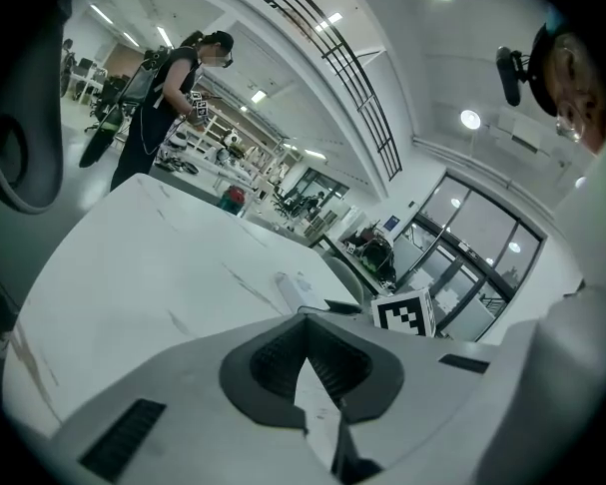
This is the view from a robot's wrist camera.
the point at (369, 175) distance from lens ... 3.50 m.
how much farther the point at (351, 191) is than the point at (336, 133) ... 2.42 m.
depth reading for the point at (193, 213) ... 0.28 m.
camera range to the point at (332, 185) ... 5.48 m.
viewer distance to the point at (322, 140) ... 3.80 m.
